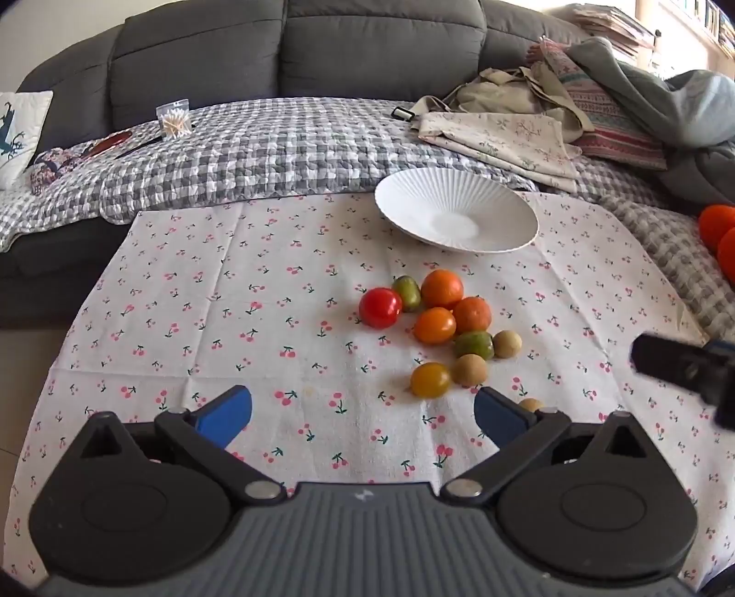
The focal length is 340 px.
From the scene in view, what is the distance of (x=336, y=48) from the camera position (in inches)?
29.30

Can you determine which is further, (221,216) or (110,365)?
(221,216)

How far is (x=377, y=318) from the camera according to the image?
305 mm

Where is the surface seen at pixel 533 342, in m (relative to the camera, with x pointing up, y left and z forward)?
(-0.033, -0.167, 0.304)

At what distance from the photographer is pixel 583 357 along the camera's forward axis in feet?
0.949

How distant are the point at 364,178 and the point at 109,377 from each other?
42.6 centimetres

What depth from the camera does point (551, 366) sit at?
28.2 centimetres

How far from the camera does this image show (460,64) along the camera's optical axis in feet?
2.500

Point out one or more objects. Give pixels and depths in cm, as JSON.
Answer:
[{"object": "empty white ribbed bowl", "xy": [455, 216], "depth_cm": 45.6}, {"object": "grey sofa", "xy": [285, 51], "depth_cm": 76.4}, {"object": "cherry-print cloth", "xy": [230, 285], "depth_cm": 35.5}, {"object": "red tomato", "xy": [380, 306], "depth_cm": 30.4}, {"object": "checked quilt", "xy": [276, 152], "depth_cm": 48.4}]

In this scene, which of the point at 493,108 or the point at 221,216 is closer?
the point at 221,216

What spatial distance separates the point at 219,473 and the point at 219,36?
1114 millimetres

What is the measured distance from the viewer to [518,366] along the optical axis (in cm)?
28.7

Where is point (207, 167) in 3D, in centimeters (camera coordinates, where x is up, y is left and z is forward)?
(22.1, 24.2, 46.3)

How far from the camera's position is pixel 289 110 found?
698 mm

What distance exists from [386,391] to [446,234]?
0.787 feet

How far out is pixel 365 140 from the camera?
0.519 meters

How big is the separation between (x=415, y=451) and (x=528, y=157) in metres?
0.561

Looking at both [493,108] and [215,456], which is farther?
[493,108]
